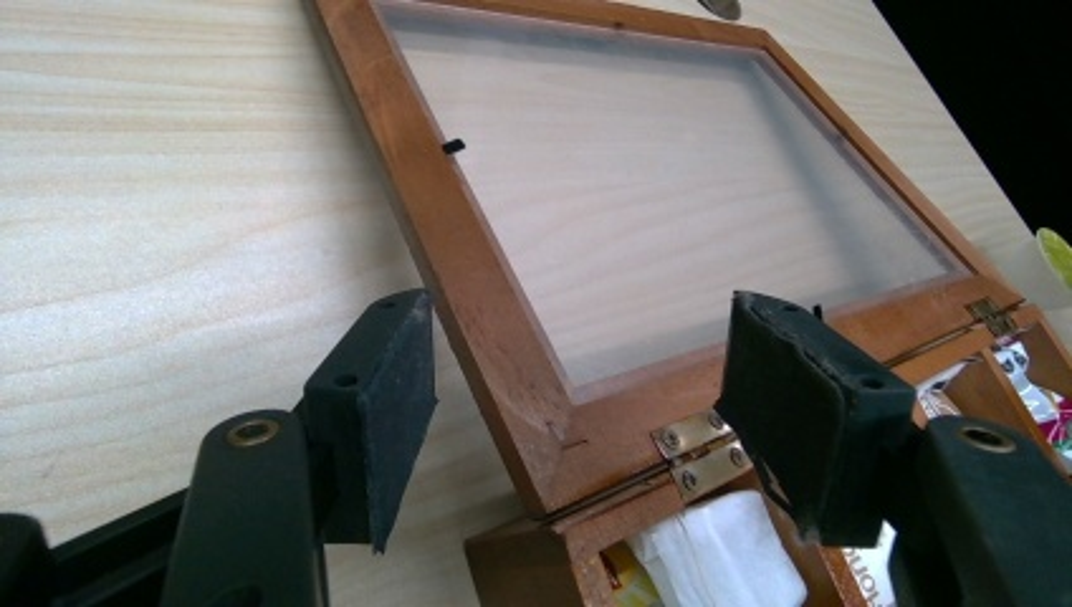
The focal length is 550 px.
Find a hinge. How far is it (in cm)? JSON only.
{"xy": [699, 443], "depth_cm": 12.4}
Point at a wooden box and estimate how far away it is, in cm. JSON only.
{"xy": [635, 173], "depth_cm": 23.4}
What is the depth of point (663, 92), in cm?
27.1
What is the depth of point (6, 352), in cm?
11.4
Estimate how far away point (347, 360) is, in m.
0.075
